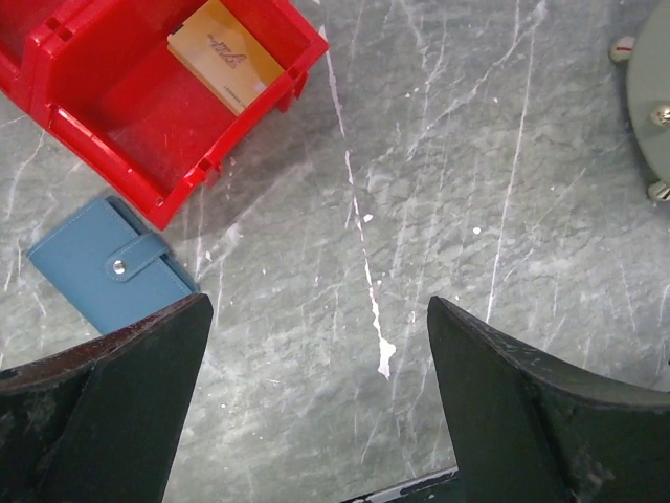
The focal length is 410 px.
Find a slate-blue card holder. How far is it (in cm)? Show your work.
Pixel: (115, 269)
Opposite edges: (73, 304), (155, 234)
Size in the image = sqrt((155 - 73)**2 + (304 - 234)**2) = 108 px
Actual size ~ 8.0 cm
Distance = focal length * actual size / size in the image = 410 * 8.0 / 108 = 30.4 cm
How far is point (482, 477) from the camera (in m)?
0.103
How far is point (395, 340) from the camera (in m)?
0.387
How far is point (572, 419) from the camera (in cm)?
6.7
